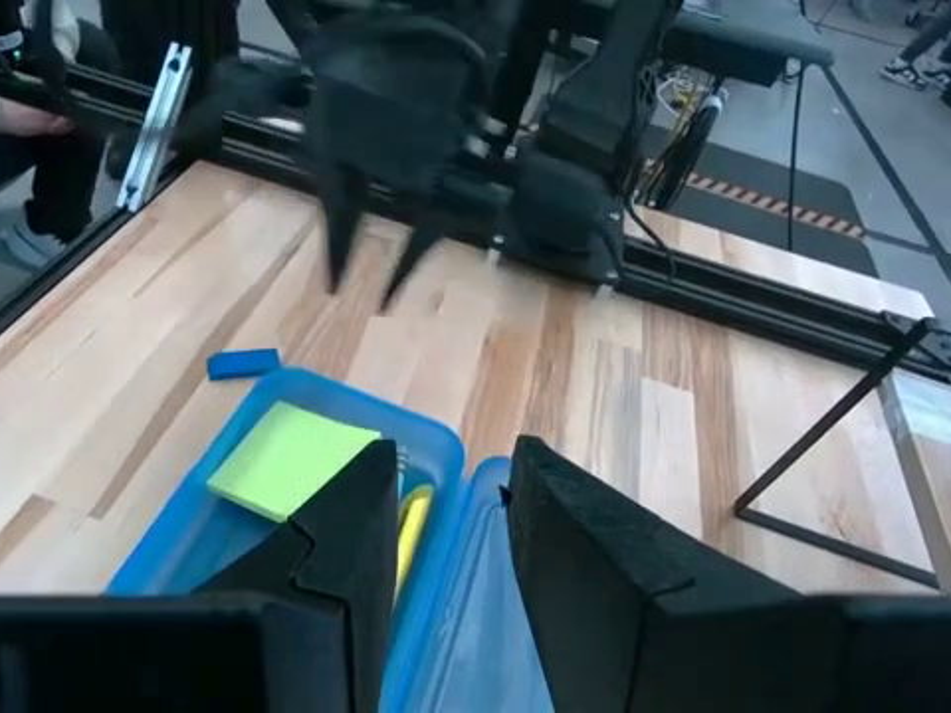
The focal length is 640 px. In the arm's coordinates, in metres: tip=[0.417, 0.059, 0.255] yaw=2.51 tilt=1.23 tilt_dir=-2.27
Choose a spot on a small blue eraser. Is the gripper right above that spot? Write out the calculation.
Small blue eraser: pixel (232, 365)
Spot straight below the gripper: below the picture
Gap right in the picture ≈ -0.082 m
Gap up in the picture ≈ 0.276 m
Picture right, in the arm's axes = (cos(yaw), sin(yaw)) = (cos(2.51), sin(2.51)) = (-0.807, 0.590)
Picture up, in the arm's axes = (-sin(yaw), cos(yaw)) = (-0.590, -0.807)
Move = gap right · picture right + gap up · picture up = -0.082 · (-0.807, 0.590) + 0.276 · (-0.590, -0.807) = (-0.097, -0.271) m
Goal = tip + move = (0.417, 0.059) + (-0.097, -0.271) = (0.320, -0.212) m
Length of the move = √((-0.097)² + (-0.271)²) = 0.288 m
Lined up (within 0.02 m)? 0.288 ≥ 0.02, so no
